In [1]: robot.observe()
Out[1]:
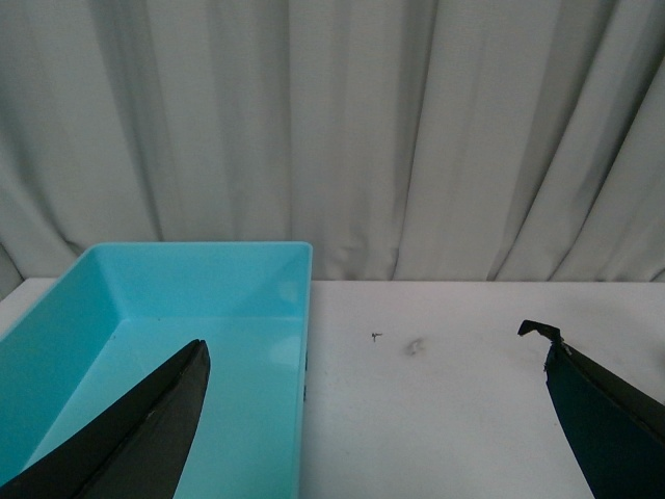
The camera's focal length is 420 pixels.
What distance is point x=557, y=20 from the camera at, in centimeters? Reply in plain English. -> The distance between the lens and point x=557, y=20 is 37.1cm.
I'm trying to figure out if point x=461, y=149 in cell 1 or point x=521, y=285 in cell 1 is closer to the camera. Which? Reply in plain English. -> Of point x=461, y=149 in cell 1 and point x=521, y=285 in cell 1, the lower depth value goes to point x=461, y=149 in cell 1.
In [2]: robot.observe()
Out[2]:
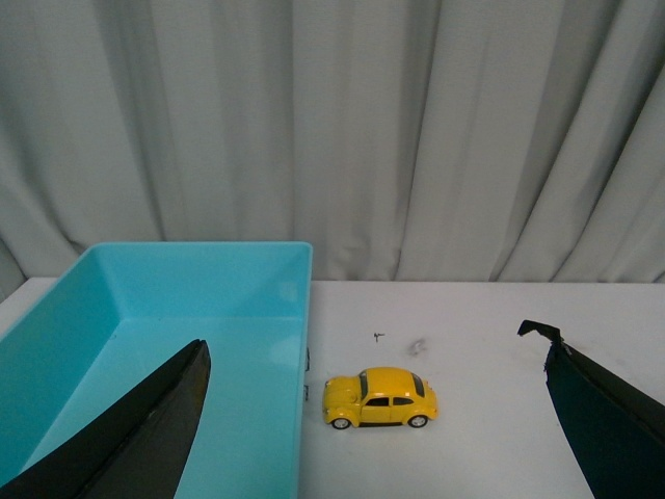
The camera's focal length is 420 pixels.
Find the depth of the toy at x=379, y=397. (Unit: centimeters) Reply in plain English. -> The toy at x=379, y=397 is at a depth of 36.3cm.
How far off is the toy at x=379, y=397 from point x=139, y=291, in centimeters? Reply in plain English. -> The distance separating point x=139, y=291 and the toy at x=379, y=397 is roughly 30.3cm.
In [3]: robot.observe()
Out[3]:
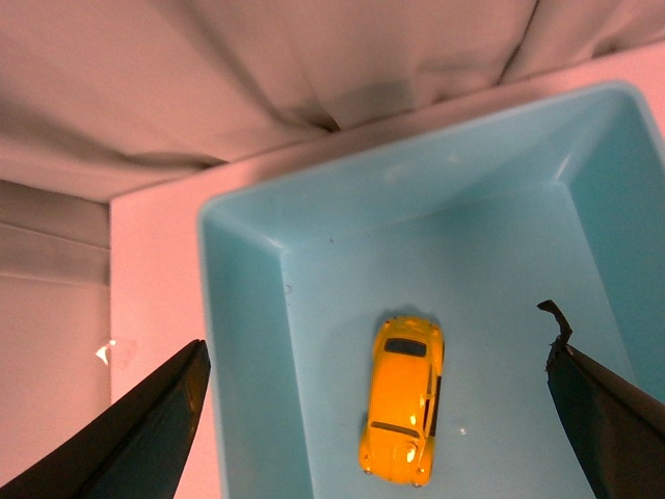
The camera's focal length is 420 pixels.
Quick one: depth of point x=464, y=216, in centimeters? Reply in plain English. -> Measured from the camera, point x=464, y=216 is 29.3cm away.
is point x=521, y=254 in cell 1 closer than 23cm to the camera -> No.
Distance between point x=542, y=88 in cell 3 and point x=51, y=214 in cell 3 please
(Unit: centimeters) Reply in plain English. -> The direct distance between point x=542, y=88 in cell 3 and point x=51, y=214 in cell 3 works out to 39.9cm.
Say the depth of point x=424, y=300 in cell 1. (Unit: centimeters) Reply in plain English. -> Along the camera's viewing axis, point x=424, y=300 in cell 1 is 54.6cm out.
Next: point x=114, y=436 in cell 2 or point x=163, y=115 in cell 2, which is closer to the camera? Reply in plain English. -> Between point x=114, y=436 in cell 2 and point x=163, y=115 in cell 2, the one that comes first in depth is point x=114, y=436 in cell 2.
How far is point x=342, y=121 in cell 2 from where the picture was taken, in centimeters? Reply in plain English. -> Seen from the camera, point x=342, y=121 in cell 2 lies at a depth of 43.1cm.
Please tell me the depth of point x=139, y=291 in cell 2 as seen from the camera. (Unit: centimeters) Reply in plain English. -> In camera coordinates, point x=139, y=291 in cell 2 has a depth of 48.2cm.
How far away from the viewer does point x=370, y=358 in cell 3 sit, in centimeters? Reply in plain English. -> Point x=370, y=358 in cell 3 is at a depth of 29.0cm.
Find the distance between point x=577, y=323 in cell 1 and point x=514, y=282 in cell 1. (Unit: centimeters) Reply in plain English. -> Taking depth into account, point x=577, y=323 in cell 1 and point x=514, y=282 in cell 1 are 10.0cm apart.
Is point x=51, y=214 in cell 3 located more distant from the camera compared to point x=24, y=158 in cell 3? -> Yes.
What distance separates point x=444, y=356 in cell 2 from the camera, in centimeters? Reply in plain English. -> Measured from the camera, point x=444, y=356 in cell 2 is 46.0cm away.
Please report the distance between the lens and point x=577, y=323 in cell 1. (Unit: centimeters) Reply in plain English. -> The camera depth at point x=577, y=323 in cell 1 is 50.5cm.
